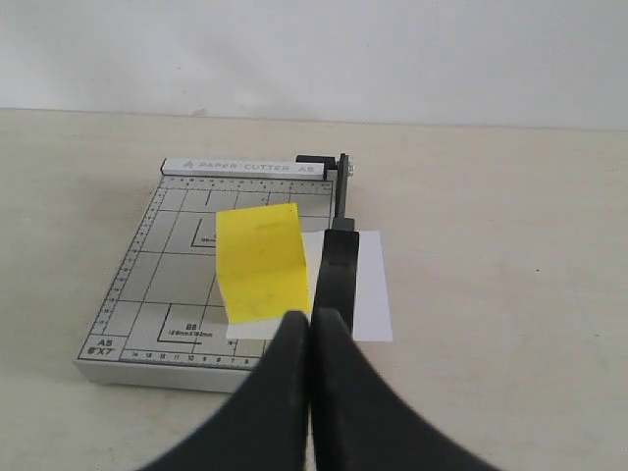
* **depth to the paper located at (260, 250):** 13 in.
